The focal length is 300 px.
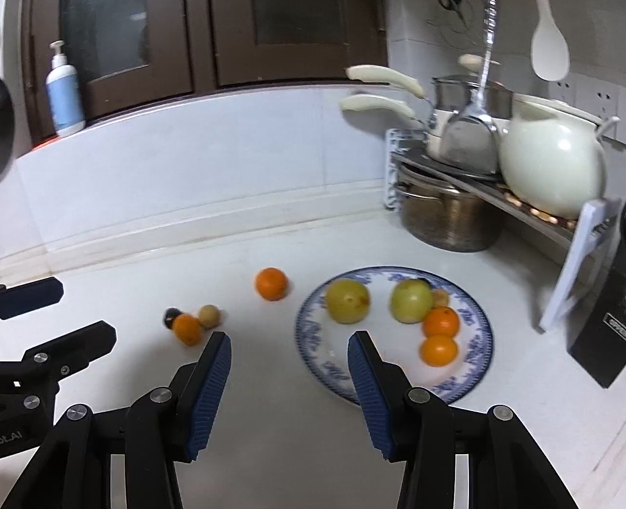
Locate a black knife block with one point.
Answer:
(624,312)

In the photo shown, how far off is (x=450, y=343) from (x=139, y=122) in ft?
1.714

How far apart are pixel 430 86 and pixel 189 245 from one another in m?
0.554

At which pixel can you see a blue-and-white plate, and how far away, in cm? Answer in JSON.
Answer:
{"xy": [334, 361], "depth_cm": 27.1}

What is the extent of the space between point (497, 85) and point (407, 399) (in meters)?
0.467

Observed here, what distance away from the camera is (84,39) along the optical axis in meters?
0.319

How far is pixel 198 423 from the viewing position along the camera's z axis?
2.78 inches

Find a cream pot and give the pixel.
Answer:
(552, 167)

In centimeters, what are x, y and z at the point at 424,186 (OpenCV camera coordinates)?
(17.0, -10.2, 42.3)

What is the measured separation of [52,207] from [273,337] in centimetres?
47.6

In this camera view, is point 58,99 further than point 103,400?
Yes

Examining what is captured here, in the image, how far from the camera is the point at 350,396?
230 millimetres

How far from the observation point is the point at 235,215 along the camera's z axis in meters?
0.507

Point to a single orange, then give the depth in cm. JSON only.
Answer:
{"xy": [272, 283], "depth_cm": 34.9}

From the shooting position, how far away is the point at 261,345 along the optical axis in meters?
0.300

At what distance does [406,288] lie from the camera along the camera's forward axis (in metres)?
0.304

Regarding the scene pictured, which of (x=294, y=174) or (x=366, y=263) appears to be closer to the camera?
(x=366, y=263)

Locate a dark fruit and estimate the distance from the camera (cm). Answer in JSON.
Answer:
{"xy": [171, 316], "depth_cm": 30.8}

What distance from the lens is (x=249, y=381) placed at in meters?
0.259

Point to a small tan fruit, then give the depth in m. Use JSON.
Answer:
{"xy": [209, 315], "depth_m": 0.311}

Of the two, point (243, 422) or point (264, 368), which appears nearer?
point (243, 422)

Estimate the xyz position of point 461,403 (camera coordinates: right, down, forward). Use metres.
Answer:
(0.138, 0.134, 0.224)

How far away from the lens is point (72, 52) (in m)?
0.320
